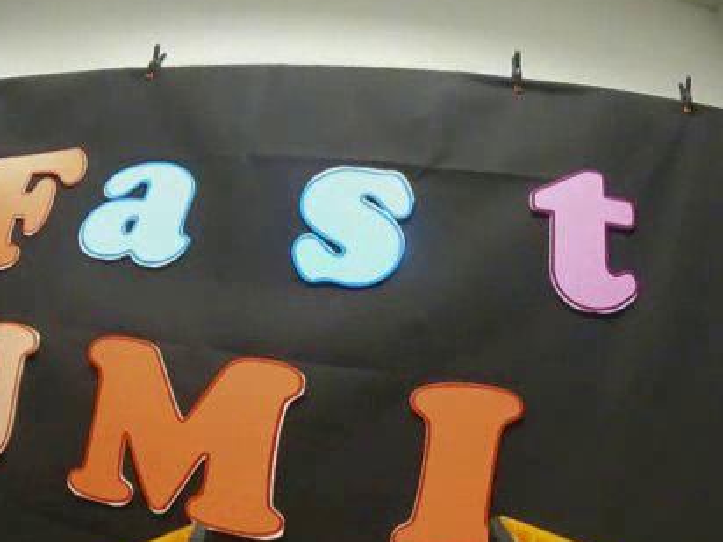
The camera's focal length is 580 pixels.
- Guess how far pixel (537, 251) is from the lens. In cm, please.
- 87.5 cm
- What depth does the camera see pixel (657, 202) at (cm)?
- 91.0 cm
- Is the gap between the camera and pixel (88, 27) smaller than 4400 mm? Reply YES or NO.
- YES
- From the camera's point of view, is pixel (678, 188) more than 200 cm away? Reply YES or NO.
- NO
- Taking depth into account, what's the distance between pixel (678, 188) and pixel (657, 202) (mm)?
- 70 mm
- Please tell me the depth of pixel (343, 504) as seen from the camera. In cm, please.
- 74.0 cm
